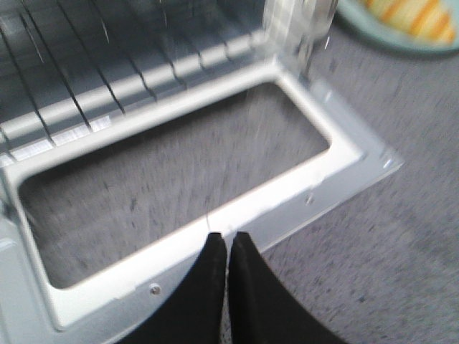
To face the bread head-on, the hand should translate 0.226 meters right and 0.077 meters up.
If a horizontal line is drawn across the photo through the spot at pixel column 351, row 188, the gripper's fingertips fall below it.
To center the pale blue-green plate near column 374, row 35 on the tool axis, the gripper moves 0.172 meters right and 0.060 meters up.
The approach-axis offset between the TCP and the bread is 0.330 meters.
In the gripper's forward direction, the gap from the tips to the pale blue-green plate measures 0.338 meters.
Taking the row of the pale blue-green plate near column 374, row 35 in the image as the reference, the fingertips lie below it.
